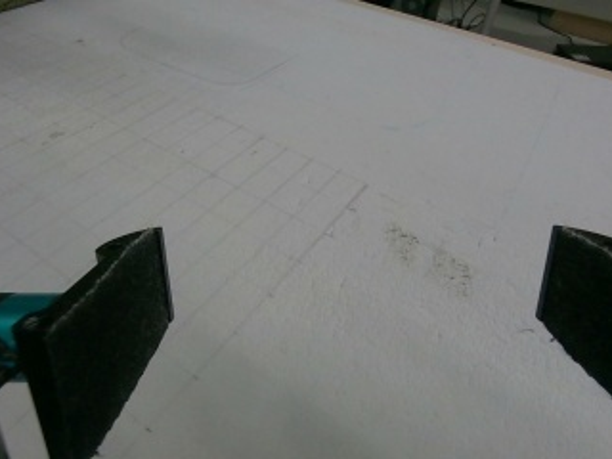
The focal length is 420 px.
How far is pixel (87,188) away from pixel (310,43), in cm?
24.5 centimeters

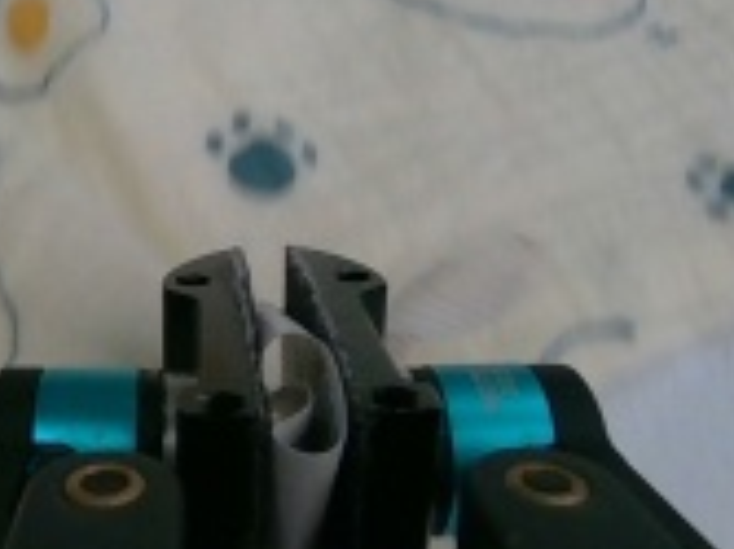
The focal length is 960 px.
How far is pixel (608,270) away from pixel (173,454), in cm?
9.5 centimeters

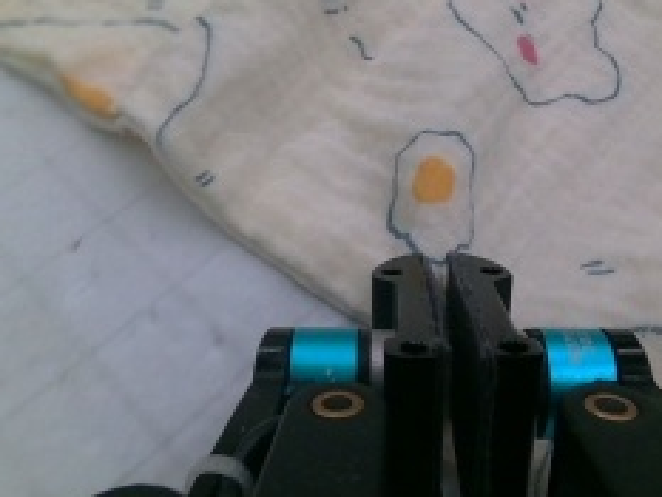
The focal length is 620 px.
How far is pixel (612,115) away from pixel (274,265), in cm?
8.8 centimeters

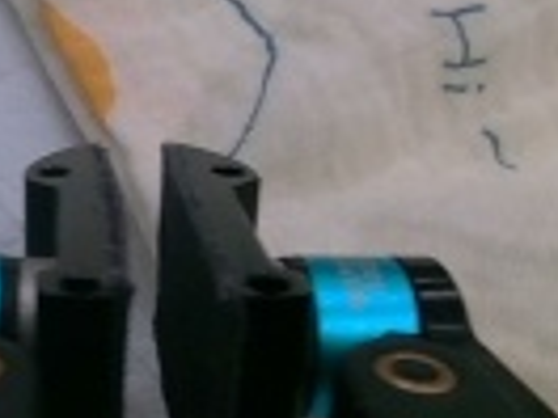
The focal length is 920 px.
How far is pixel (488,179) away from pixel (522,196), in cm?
0.5 centimeters

